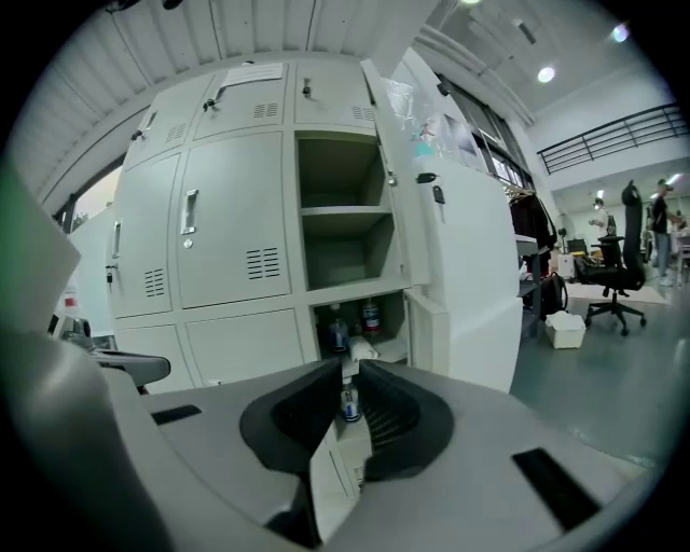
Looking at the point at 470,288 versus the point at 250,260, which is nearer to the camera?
the point at 250,260

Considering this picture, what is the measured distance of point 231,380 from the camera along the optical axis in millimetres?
295

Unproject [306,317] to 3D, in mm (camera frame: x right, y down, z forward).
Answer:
(-89, 83, 343)

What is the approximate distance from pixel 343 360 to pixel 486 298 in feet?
1.664

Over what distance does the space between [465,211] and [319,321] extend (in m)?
0.642

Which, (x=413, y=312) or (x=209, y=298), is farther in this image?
(x=413, y=312)

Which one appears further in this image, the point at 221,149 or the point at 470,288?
the point at 470,288

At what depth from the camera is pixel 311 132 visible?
1.137ft

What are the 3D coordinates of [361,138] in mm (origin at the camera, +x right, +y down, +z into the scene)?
(41, -419, 395)

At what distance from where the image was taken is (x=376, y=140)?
0.408 metres

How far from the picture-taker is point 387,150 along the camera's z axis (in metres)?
0.399

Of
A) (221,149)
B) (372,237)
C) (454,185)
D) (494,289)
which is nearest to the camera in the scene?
(221,149)

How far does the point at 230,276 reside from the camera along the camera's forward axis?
0.991 feet

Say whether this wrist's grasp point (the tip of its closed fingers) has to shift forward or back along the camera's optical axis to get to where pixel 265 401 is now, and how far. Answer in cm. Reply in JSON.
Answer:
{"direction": "back", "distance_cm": 5.5}

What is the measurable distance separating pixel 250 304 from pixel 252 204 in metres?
0.220

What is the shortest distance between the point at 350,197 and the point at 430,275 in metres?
0.567

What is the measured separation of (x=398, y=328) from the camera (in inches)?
21.46

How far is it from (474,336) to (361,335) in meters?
0.388

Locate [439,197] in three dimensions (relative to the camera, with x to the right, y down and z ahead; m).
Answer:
(0.125, -0.111, 0.192)

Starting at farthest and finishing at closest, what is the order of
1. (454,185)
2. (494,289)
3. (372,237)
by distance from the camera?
(372,237) > (494,289) > (454,185)

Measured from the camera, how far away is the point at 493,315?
1.419 ft

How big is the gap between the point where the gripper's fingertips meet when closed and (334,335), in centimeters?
42.6

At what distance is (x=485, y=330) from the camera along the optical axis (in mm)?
398

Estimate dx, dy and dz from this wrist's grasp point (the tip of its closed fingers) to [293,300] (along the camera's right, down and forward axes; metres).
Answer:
(-0.108, -0.008, 0.230)

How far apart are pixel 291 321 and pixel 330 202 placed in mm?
617

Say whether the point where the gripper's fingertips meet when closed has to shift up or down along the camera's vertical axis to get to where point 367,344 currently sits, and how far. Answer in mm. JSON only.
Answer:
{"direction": "down", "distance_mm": 163}

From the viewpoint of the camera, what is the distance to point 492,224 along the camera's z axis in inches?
17.41
